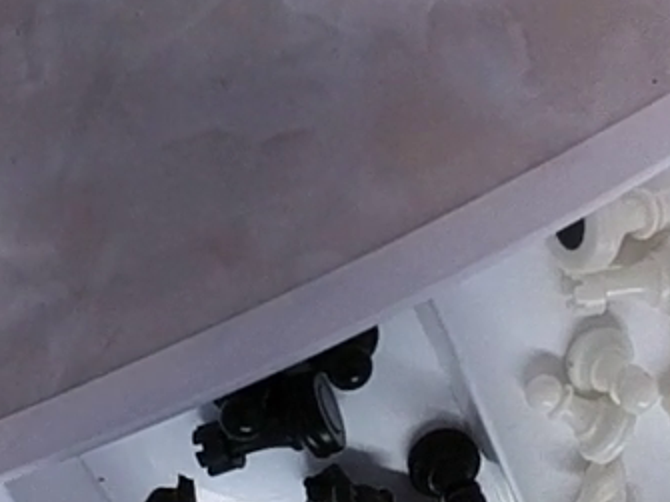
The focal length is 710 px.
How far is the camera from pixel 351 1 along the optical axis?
13.0 centimetres

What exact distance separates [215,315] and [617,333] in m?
0.09

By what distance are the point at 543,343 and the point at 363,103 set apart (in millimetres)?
65

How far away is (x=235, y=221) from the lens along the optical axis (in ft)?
0.45

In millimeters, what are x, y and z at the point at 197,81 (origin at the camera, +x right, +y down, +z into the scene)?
(-26, -32, 130)

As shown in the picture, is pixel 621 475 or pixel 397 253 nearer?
pixel 397 253

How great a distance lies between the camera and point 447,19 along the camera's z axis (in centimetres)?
13.3

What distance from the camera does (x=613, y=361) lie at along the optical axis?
6.02 inches

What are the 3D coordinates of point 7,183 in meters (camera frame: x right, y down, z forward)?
(-0.065, -0.013, 0.130)

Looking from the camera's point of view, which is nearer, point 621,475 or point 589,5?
point 589,5

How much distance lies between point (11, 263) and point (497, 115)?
10.3 cm

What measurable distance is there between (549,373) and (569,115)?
56 mm

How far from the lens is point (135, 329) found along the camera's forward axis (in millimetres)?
139

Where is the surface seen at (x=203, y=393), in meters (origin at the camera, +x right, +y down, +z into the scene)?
(-0.022, 0.025, 0.120)

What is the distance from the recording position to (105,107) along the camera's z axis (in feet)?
0.42

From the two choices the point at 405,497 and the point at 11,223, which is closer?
the point at 11,223

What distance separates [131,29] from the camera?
12.6 cm

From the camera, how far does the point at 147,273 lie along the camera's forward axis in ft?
0.45

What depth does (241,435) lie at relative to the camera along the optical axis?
0.14 m

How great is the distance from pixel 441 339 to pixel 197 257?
0.05 m

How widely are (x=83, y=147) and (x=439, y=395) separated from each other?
90mm
